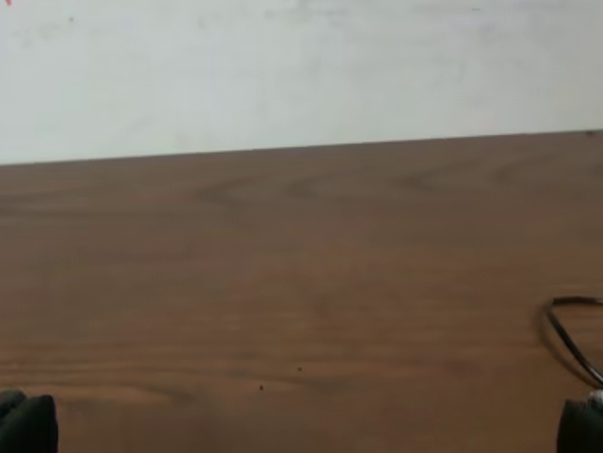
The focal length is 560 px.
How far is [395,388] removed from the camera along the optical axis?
317 millimetres

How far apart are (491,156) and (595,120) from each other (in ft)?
0.499

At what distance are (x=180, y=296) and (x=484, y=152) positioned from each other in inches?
14.55

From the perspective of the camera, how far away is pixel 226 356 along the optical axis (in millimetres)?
342

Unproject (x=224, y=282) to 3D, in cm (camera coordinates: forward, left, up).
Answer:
(40.6, 5.6, -4.1)

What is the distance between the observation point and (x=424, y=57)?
0.572 m

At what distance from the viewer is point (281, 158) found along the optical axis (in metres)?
0.593

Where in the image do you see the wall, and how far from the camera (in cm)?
(308,23), 54.5 cm

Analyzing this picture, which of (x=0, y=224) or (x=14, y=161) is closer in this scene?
(x=0, y=224)

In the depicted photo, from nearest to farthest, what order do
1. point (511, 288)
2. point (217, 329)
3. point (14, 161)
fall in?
point (217, 329) < point (511, 288) < point (14, 161)

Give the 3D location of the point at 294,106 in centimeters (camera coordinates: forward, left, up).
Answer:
(58.5, 0.7, 12.6)

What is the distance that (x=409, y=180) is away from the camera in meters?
0.541

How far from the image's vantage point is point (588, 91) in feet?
2.003

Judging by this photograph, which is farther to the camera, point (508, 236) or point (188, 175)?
point (188, 175)

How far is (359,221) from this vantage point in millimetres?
476

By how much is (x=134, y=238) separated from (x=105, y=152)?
0.174 metres

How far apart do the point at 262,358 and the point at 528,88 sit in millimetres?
443

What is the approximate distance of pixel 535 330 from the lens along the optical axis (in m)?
0.355
